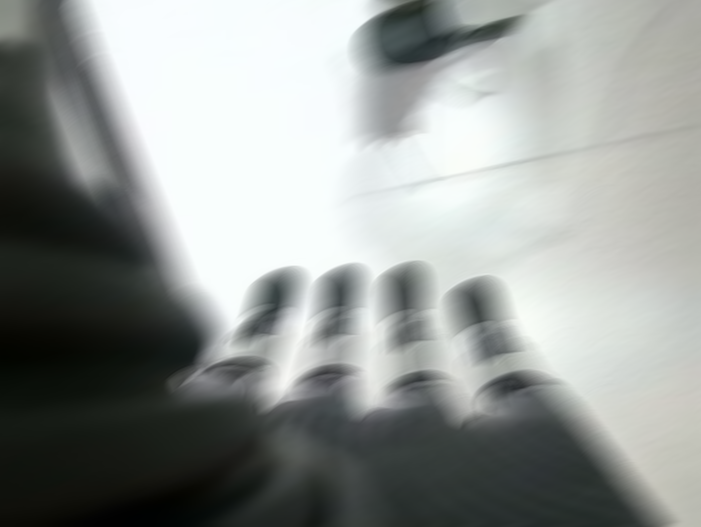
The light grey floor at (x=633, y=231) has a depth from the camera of 499mm.
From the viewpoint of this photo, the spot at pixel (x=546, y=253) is 534mm away.
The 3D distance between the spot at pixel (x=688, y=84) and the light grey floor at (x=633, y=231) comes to 166mm.
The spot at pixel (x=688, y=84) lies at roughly 436mm from the camera.
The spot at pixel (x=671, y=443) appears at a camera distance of 592mm.
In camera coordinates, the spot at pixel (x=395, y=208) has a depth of 555mm.
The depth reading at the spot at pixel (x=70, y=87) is 500mm.
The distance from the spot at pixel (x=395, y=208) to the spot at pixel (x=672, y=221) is 336mm.
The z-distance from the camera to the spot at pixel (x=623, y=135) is 467mm.
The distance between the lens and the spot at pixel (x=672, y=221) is 486mm.
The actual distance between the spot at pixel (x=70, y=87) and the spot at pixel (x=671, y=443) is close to 997mm.
